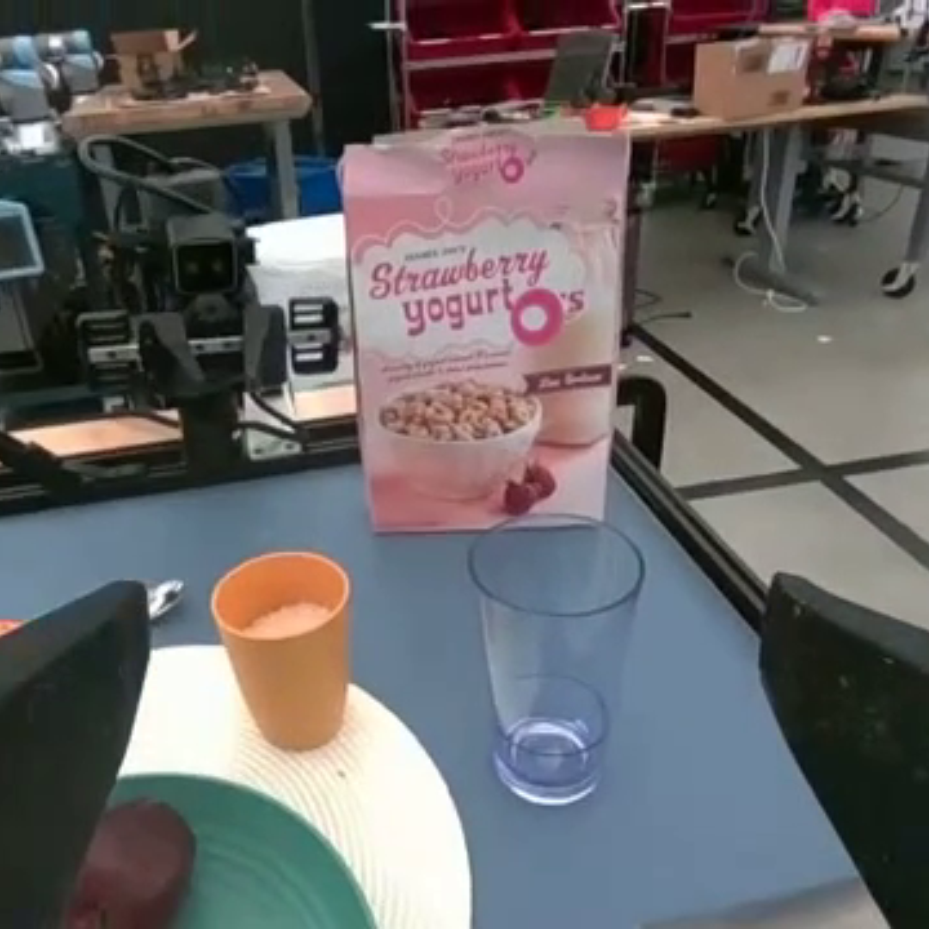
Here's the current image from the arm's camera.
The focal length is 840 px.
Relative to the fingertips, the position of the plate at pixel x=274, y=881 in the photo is lower.
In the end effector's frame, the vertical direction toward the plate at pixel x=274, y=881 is down.
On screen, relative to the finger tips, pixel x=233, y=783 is lower.
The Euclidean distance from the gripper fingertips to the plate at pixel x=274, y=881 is 36.6 cm.
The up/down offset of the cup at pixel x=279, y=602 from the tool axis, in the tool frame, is 20.0 cm down.
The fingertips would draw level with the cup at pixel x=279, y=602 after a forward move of 35.9 cm.
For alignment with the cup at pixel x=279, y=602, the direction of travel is left.
